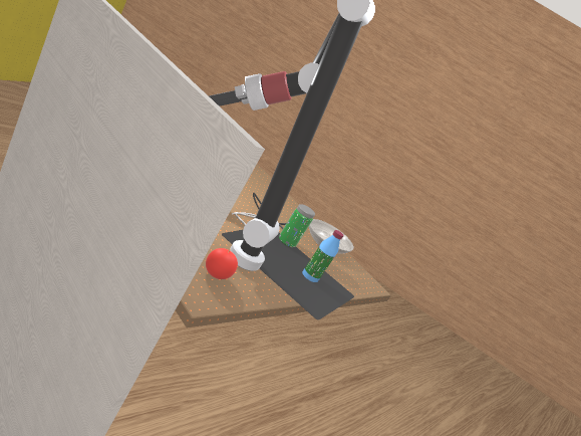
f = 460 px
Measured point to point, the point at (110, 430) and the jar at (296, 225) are 1.0 m apart.
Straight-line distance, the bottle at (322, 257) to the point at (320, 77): 0.5 m.
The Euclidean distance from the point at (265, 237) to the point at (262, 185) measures 0.7 m.
